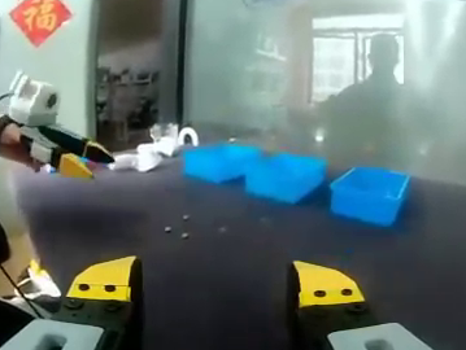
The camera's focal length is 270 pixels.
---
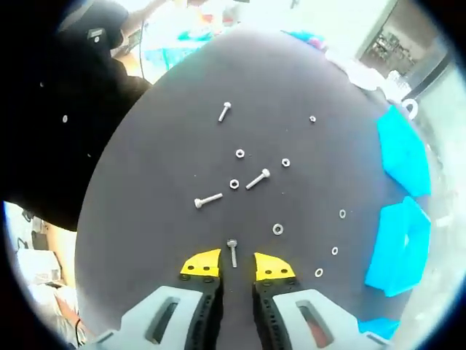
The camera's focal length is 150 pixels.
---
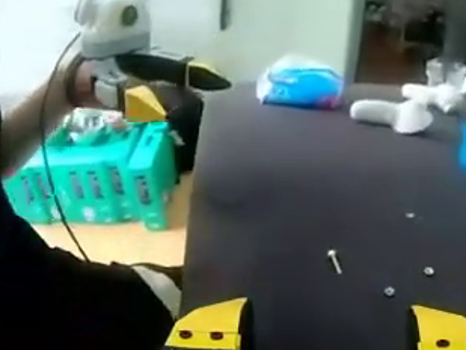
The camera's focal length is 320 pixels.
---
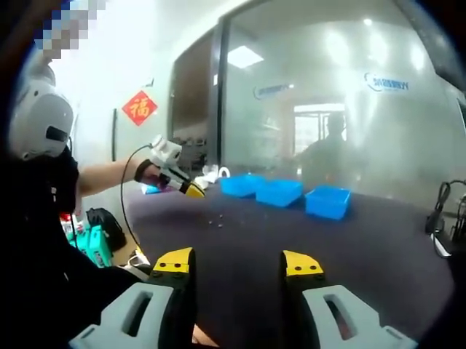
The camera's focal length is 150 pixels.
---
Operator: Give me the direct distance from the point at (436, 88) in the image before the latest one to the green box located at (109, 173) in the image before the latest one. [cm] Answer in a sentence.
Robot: The 3D distance between the point at (436, 88) in the image before the latest one and the green box located at (109, 173) in the image before the latest one comes to 120.0 cm.
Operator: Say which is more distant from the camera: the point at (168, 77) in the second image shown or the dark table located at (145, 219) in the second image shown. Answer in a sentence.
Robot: Comparing the dark table located at (145, 219) in the second image shown and the point at (168, 77) in the second image shown, the more distant object is the point at (168, 77) in the second image shown.
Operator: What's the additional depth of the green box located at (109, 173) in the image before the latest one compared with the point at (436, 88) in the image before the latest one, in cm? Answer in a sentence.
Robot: Measured from the camera, the green box located at (109, 173) in the image before the latest one sits behind the point at (436, 88) in the image before the latest one by 74.7 cm.
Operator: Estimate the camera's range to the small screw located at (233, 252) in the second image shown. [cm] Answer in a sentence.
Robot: The image puts the small screw located at (233, 252) in the second image shown at a depth of 12.3 cm.
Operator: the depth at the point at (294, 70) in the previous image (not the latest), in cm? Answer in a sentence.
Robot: Seen from the camera, the point at (294, 70) in the previous image (not the latest) lies at a depth of 53.3 cm.
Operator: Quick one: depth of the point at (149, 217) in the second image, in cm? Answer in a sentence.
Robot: Seen from the camera, the point at (149, 217) in the second image lies at a depth of 12.4 cm.
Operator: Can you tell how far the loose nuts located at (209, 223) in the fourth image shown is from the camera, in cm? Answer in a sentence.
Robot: The camera sees the loose nuts located at (209, 223) in the fourth image shown at a depth of 35.5 cm.
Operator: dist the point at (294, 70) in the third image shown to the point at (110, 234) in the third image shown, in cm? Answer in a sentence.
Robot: The real-world distance between the point at (294, 70) in the third image shown and the point at (110, 234) in the third image shown is approximately 116.6 cm.
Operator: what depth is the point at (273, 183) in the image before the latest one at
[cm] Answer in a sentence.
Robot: Seen from the camera, the point at (273, 183) in the image before the latest one lies at a depth of 36.0 cm.
